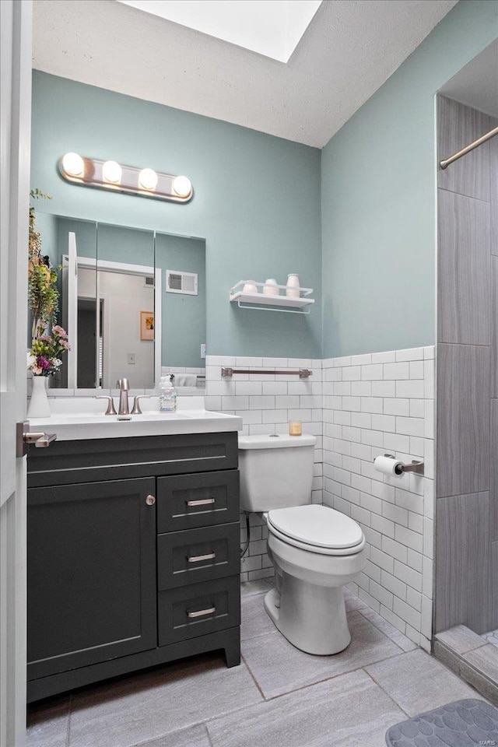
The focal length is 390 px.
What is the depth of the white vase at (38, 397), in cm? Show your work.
Edges: (39, 376), (38, 418)
True size ≈ 18.4 cm
Apparent size = sqrt((39 - 38)^2 + (418 - 376)^2) = 42 px
Distance = focal length * true size / apparent size = 390 * 18.4 / 42 = 170.9 cm
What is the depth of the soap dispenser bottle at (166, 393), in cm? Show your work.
Edges: (167, 374), (167, 412)
True size ≈ 18.8 cm
Apparent size = 412 - 374 = 38 px
Distance = focal length * true size / apparent size = 390 * 18.8 / 38 = 192.9 cm
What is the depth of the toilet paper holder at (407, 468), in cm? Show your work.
Edges: (385, 456), (424, 465)
True size ≈ 16.8 cm
Apparent size = sqrt((424 - 385)^2 + (465 - 456)^2) = 40 px
Distance = focal length * true size / apparent size = 390 * 16.8 / 40 = 163.8 cm
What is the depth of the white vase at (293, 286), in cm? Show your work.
Edges: (293, 273), (293, 298)
True size ≈ 13.6 cm
Apparent size = 298 - 273 = 25 px
Distance = focal length * true size / apparent size = 390 * 13.6 / 25 = 212.2 cm
